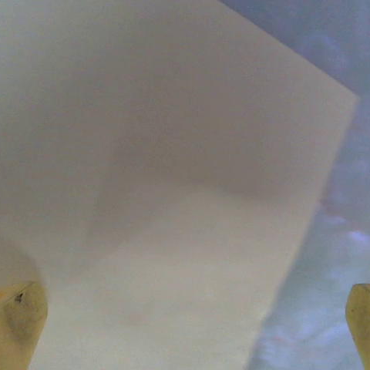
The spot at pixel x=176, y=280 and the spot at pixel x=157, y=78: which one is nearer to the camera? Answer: the spot at pixel x=157, y=78
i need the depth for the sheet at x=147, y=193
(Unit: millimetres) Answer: 104 mm
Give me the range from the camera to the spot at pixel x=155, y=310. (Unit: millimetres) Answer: 117 mm
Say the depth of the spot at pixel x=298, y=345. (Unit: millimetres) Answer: 153 mm
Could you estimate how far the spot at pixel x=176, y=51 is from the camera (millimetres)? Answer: 96 mm
